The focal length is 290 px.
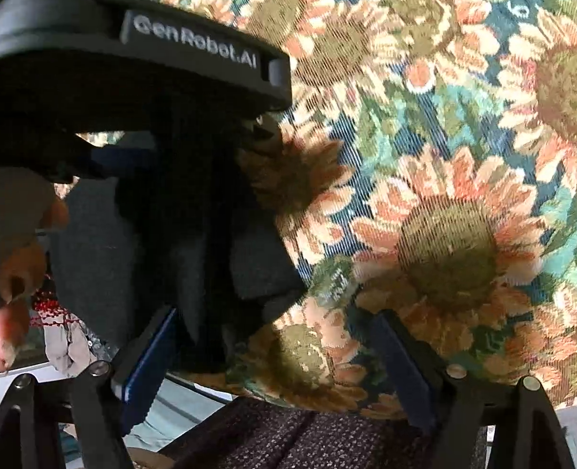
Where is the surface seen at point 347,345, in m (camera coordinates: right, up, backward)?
(0.030, -0.055, -0.137)

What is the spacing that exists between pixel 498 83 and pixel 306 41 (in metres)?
0.10

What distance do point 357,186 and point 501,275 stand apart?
0.07 meters

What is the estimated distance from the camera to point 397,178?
11.5 cm

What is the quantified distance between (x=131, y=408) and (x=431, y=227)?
124mm

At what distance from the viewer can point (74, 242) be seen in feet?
0.87

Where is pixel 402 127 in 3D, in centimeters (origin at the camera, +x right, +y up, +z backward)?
(4.8, 4.4, -11.1)

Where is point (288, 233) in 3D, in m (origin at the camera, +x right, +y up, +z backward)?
(0.000, 0.000, -0.148)

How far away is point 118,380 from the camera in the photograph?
68mm

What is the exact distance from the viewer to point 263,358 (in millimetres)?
170

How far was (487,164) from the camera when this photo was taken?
0.303 feet

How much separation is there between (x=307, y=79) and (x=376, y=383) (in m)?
0.16

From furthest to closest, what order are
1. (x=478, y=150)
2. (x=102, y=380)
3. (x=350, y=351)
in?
(x=350, y=351) → (x=478, y=150) → (x=102, y=380)

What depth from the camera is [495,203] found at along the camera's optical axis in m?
0.09

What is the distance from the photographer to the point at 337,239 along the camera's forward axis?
0.13m

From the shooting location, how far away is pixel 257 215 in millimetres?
153

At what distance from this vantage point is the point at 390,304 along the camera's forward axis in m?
0.12

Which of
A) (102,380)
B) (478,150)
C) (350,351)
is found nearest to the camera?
(102,380)

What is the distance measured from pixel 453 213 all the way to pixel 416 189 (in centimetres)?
1.8

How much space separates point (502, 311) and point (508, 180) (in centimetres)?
5.2

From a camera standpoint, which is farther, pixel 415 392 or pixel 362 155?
pixel 362 155

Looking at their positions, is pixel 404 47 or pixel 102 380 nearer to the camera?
pixel 102 380
